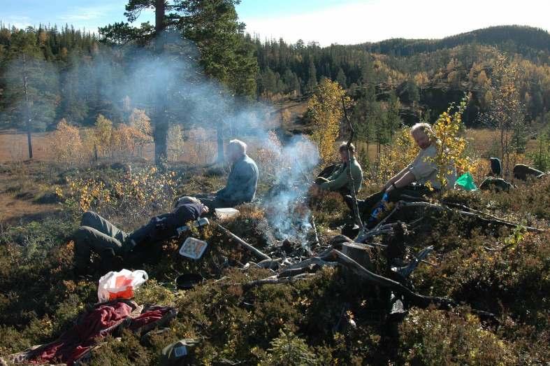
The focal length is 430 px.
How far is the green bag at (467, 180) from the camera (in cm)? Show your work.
Edges: (455, 185), (476, 185)
Actual span ~ 32.5 cm
Apparent span = 476 - 455 = 21 px
Depth = focal length * actual span / apparent span = 430 * 32.5 / 21 = 665.5 cm
